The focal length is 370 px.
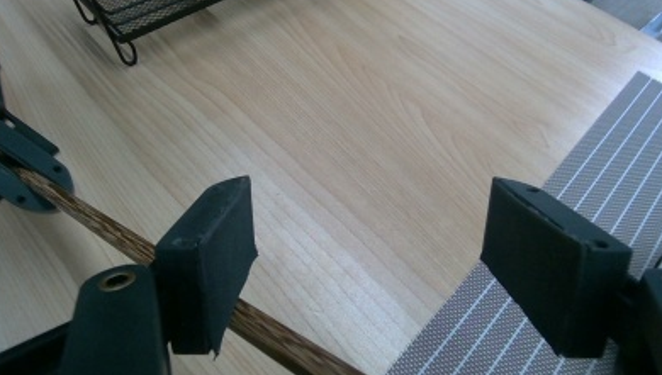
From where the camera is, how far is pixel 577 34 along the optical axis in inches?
13.85

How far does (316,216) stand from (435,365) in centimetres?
10.5

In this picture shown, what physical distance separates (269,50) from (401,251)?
19.7 centimetres

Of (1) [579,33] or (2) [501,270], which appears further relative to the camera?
(1) [579,33]

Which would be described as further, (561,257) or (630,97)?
(630,97)

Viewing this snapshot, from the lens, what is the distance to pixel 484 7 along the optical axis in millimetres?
362

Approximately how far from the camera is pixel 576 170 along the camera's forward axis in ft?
0.869

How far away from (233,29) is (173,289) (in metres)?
0.295

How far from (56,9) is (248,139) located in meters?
0.219

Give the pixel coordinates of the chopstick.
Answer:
(89, 221)

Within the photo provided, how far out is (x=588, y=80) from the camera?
12.51 inches

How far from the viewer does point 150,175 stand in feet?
0.773

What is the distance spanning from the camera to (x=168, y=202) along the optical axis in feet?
0.744

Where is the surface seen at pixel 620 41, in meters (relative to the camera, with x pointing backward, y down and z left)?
(-0.352, -0.143, -0.284)

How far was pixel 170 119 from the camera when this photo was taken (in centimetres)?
26.0

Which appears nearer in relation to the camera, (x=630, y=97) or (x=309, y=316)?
(x=309, y=316)

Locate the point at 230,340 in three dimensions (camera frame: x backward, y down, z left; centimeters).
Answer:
(-19.0, 7.8, 5.1)

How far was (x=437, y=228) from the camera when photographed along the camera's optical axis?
0.232m
